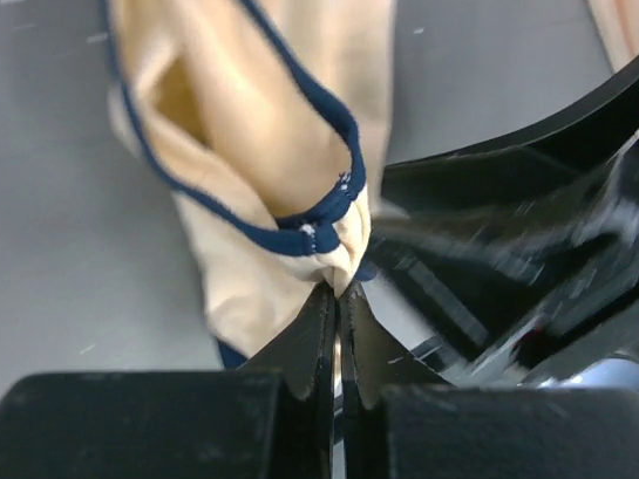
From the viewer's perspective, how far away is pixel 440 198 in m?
0.196

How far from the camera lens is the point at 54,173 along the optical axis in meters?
0.144

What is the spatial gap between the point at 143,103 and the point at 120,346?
0.318 ft

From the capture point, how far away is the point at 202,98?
0.138 m

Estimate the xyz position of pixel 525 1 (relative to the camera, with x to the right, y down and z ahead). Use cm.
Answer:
(10.5, -12.1, 22.6)

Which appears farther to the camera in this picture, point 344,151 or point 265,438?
point 344,151

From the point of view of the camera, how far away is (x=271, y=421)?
0.119 ft

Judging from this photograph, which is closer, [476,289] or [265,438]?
[265,438]

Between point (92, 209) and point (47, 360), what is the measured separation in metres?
0.060

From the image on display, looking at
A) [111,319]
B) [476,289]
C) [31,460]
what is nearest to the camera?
[31,460]

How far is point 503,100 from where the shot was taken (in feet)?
0.813

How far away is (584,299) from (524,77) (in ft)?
0.581

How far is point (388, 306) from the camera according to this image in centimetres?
26.6

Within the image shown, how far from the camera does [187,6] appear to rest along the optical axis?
13.2 centimetres

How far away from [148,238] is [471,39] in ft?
0.569

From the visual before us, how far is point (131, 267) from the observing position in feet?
0.561

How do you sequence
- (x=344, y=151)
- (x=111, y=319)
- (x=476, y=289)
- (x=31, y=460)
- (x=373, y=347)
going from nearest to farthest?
1. (x=31, y=460)
2. (x=373, y=347)
3. (x=344, y=151)
4. (x=476, y=289)
5. (x=111, y=319)

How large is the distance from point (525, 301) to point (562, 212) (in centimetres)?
3.4

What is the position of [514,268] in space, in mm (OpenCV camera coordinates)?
(56, 8, 130)

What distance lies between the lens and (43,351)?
6.53 inches

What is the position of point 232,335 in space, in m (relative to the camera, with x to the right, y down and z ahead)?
(-0.034, 0.038, 0.180)

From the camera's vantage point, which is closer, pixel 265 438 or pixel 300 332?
pixel 265 438

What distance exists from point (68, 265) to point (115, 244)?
16 millimetres
